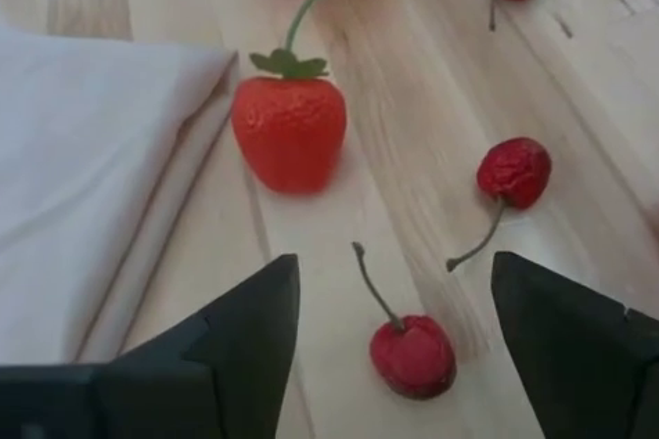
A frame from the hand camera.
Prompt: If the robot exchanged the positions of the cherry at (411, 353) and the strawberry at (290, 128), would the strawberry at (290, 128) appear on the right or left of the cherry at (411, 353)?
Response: right

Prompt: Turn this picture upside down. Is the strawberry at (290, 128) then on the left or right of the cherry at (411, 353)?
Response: right

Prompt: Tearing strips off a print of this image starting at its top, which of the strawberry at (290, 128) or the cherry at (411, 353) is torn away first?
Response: the strawberry

